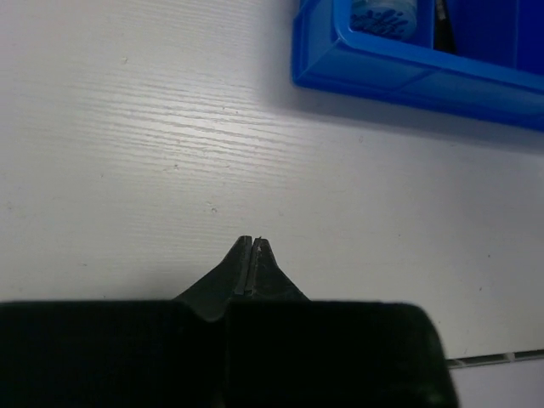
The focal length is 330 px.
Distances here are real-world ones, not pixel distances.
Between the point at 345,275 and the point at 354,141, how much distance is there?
0.12 metres

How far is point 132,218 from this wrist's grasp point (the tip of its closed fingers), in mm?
126

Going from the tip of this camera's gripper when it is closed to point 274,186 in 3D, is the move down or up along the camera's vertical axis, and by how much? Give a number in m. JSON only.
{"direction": "up", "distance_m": 0.033}

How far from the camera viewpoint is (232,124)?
0.851 ft

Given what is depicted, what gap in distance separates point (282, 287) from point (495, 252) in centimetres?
34.4

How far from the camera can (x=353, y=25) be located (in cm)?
24.5

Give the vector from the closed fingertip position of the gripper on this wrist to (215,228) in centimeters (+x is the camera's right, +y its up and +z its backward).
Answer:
(-3.3, 0.1, -10.6)

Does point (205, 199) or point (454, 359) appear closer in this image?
point (205, 199)

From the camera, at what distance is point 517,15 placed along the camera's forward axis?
0.878ft

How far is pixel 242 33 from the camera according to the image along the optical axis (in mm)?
262

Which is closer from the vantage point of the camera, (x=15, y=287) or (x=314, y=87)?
(x=15, y=287)

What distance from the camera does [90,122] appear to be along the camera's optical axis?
229 millimetres

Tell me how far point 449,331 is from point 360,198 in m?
0.16

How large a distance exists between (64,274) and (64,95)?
12.2cm

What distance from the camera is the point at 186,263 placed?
249 mm

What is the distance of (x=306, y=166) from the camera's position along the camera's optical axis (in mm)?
278

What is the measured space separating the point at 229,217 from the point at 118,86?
0.12 metres

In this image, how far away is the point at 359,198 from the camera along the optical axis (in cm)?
29.3

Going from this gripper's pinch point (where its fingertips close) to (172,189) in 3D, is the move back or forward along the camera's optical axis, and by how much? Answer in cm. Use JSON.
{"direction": "forward", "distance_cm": 9.7}

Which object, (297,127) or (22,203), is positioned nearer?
(22,203)

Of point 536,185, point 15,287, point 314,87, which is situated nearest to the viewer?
point 15,287

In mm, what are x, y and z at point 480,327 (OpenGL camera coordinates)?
(218, -122, -334)

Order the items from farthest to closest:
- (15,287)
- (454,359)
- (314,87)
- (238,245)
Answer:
(454,359) > (314,87) > (15,287) > (238,245)

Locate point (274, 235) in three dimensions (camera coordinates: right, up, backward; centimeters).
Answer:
(0.7, -2.3, -26.9)

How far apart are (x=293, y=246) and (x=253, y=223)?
38mm

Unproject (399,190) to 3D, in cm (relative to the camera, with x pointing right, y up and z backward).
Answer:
(12.3, 1.5, -30.5)

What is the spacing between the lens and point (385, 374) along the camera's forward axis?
1.16 inches
